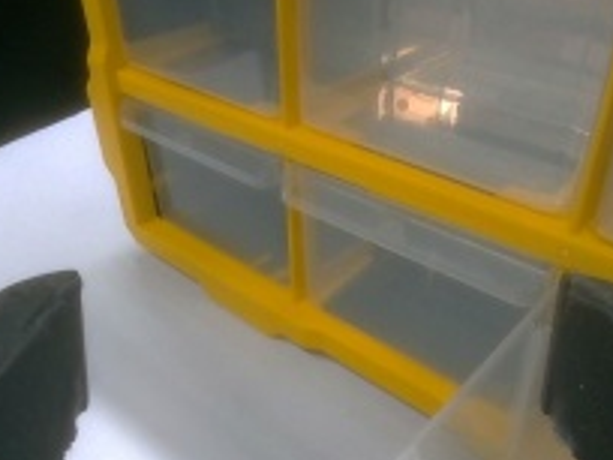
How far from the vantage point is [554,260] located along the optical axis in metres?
0.21

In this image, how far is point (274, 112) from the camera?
0.28 m

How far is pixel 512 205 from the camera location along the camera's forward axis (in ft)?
0.73

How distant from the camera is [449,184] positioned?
23.6 cm

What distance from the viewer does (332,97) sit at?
0.26 metres

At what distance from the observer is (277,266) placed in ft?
1.10

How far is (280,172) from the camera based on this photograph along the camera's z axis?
11.19 inches

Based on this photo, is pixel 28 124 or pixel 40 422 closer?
pixel 40 422

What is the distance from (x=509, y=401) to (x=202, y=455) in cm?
14.0

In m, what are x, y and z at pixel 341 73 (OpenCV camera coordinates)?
(0.013, -0.059, 0.253)

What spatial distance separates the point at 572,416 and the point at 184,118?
25.6 centimetres

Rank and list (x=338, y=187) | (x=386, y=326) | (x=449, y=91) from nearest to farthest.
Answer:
1. (x=449, y=91)
2. (x=338, y=187)
3. (x=386, y=326)

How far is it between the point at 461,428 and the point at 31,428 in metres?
0.14

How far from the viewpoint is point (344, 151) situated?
0.26 m

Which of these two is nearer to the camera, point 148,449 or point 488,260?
point 488,260

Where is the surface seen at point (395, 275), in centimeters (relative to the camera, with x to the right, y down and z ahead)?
(3.7, 2.0, 28.3)

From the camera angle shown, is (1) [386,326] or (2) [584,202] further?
(1) [386,326]

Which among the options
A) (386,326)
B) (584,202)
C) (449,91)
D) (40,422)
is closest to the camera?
(40,422)

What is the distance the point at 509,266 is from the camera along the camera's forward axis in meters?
0.23

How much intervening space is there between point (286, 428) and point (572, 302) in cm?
21.7

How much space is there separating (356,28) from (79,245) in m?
0.26

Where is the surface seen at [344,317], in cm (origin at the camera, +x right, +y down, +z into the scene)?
(1.8, 4.2, 31.7)

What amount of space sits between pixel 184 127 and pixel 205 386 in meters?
0.13
